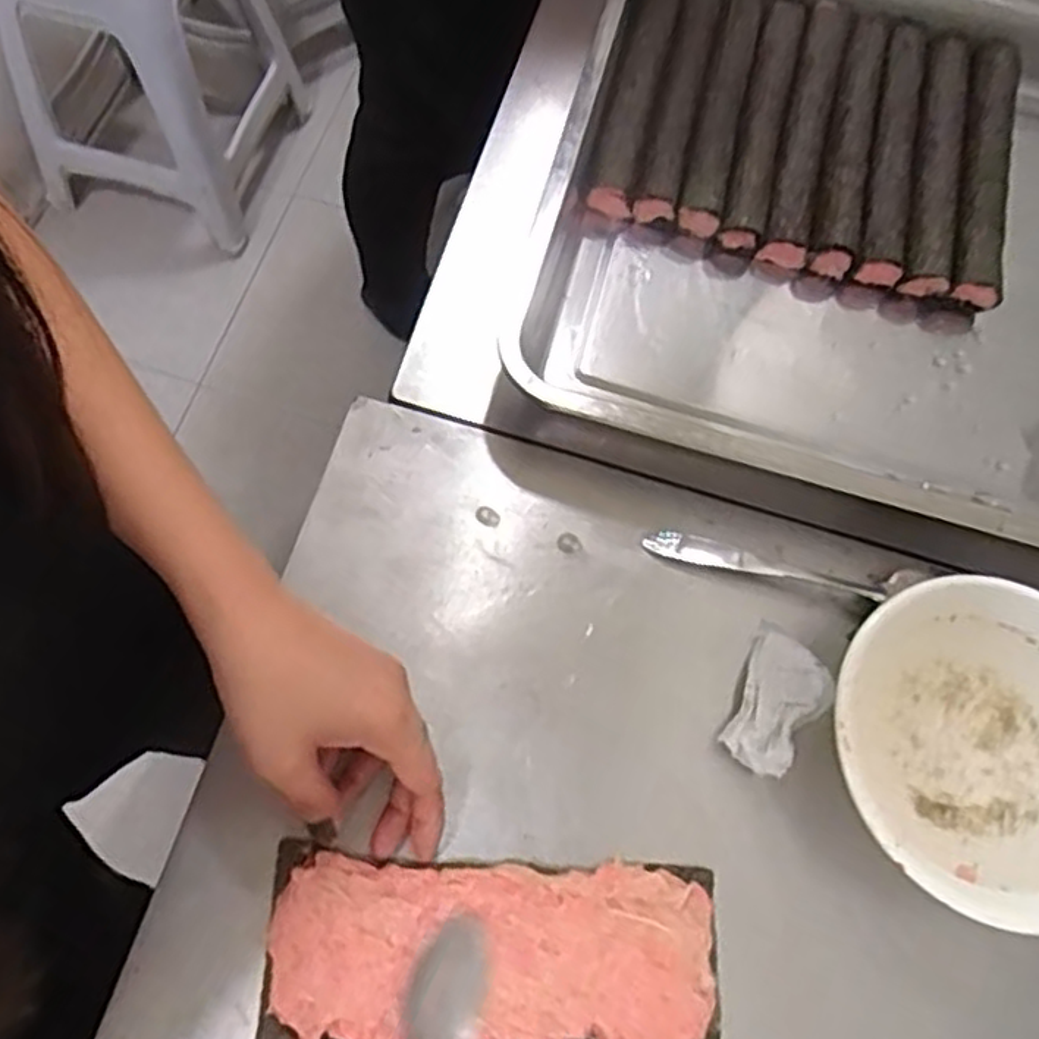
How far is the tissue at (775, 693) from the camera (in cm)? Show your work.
Edge pixels: (805, 646), (747, 770)
Physical size ≈ 6.7 cm
Size in the image = sqrt((805 - 747)^2 + (770 - 646)^2) = 137 px
Focal length ≈ 860 px
Distance from the camera = focal length * physical size / size in the image = 860 * 6.7 / 137 = 42.1 cm
